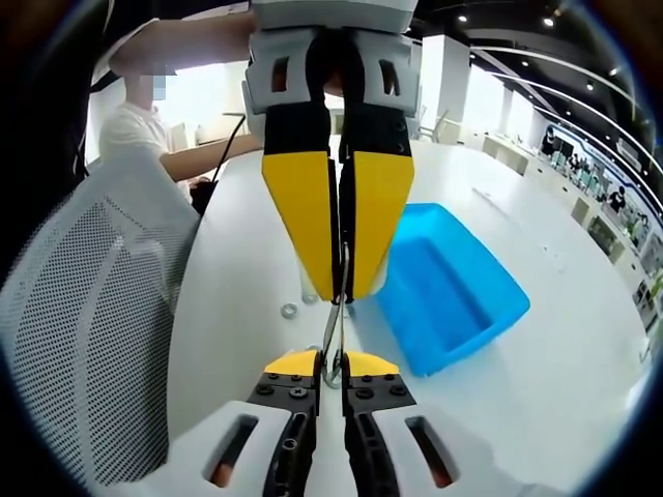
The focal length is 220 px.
Question: camera to the spot at pixel 466,91 distance pls
Give it in mm. Roughly is fine. Number only.
Answer: 2791

Question: How far off is the washer seen at 289,310 from whoever took this picture (mm)? Roughly is fine. Number only.
Answer: 187

Question: In this picture, how far from the camera is the spot at pixel 153,187 (mm)? Roughly is fine. Number only.
Answer: 211

Question: For the log: distance between the spot at pixel 459,165 and the spot at pixel 419,210 (mm)? Roughly is fine. Number only.
Answer: 509

Question: If you measured straight from the washer seen at 289,310 to the spot at pixel 327,165 with a ruler, what would you get (mm)? Roughly is fine. Number only.
Answer: 152

Question: Would the spot at pixel 419,210 be more than 400 mm from the camera in this shot? Return a boolean.
Answer: false

Question: Along the viewing direction, how far away is the spot at pixel 463,91 (mm)? Roughly is fine. Number only.
Answer: 2799

Question: I want to know how far the spot at pixel 463,91 is from the spot at pixel 466,91. Give it in mm. Roughly is fine. Number only.
Answer: 85

